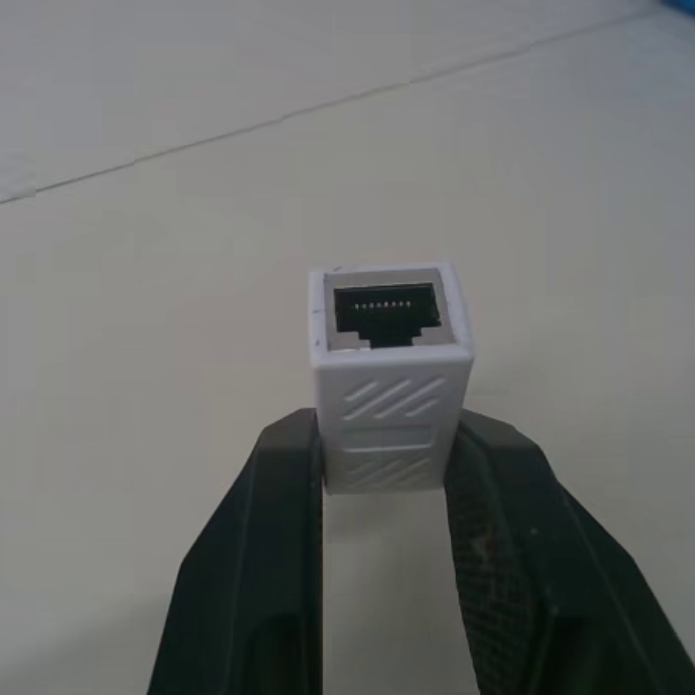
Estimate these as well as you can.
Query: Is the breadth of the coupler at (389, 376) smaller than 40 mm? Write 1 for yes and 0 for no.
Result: 1
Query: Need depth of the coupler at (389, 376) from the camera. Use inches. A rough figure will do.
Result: 3 in
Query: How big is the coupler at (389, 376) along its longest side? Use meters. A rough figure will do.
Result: 0.03 m
